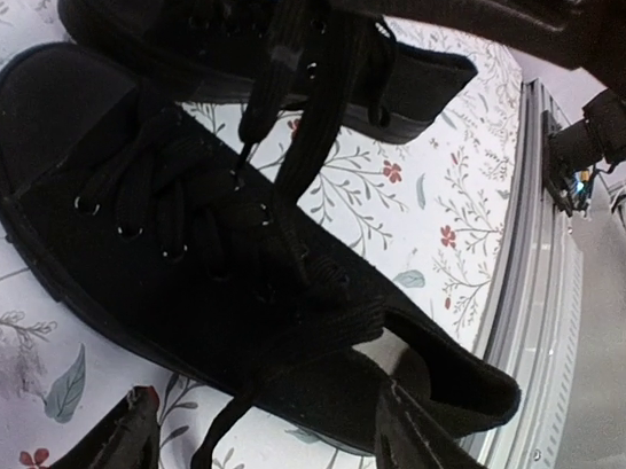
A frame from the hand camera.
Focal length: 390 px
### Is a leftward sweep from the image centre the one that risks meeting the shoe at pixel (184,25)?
Yes.

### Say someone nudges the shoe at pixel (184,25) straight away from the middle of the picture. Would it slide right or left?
Left.

